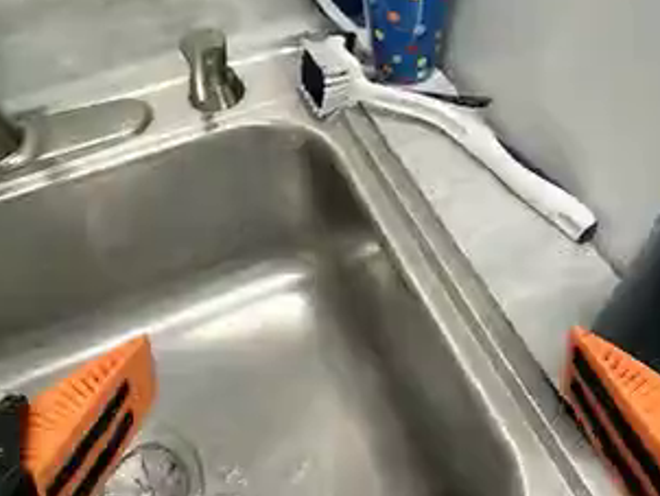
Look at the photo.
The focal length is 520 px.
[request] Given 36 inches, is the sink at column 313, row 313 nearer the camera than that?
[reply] Yes.
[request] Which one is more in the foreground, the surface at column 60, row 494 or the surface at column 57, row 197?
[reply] The surface at column 60, row 494.
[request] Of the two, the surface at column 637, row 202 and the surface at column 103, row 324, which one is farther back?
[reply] The surface at column 103, row 324.
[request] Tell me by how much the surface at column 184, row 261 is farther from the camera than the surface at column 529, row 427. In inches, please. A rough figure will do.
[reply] 10 inches.
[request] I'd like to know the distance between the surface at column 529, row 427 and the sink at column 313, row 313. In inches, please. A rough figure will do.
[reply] 12 inches.
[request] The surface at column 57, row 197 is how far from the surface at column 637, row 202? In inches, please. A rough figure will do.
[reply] 18 inches.
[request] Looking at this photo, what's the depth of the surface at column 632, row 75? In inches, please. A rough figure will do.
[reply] 12 inches.
